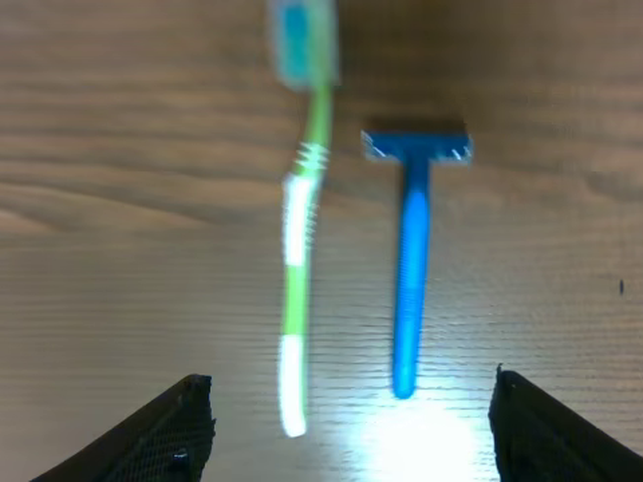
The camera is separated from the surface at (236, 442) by 21.1cm.
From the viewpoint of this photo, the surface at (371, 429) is 20.0cm away.
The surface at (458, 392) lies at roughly 19.1cm from the camera.
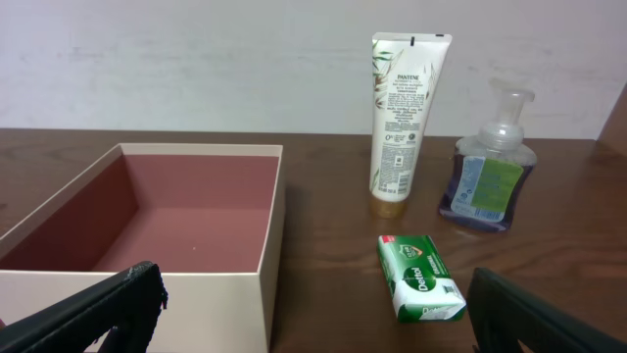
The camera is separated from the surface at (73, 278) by 19.7cm.
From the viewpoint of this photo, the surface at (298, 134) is 62.0cm away.
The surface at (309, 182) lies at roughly 46.8cm from the camera.
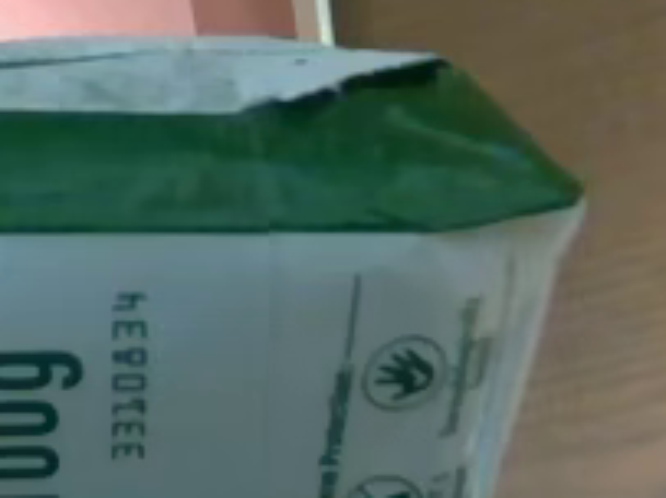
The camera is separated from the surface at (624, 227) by 28.9cm.
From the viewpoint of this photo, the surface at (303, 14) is 13.6cm away.
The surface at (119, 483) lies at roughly 6.0cm from the camera.
